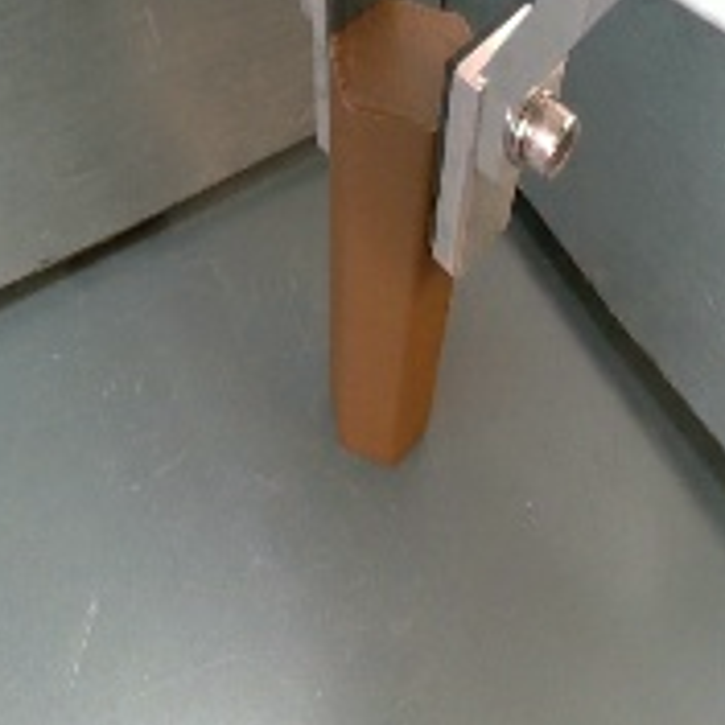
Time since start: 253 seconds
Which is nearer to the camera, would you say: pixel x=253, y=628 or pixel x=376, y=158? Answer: pixel x=376, y=158
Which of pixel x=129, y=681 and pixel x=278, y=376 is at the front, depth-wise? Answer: pixel x=129, y=681
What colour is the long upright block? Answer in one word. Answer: Brown
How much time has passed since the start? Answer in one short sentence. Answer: 253 seconds have passed since the start.
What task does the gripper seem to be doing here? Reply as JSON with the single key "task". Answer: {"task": "gripping or positioning a long brown block"}
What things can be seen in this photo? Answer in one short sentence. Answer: A long brown block, metal gripper parts with a shiny bolt, and grey surfaces are in view.
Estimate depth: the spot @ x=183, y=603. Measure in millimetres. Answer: 180
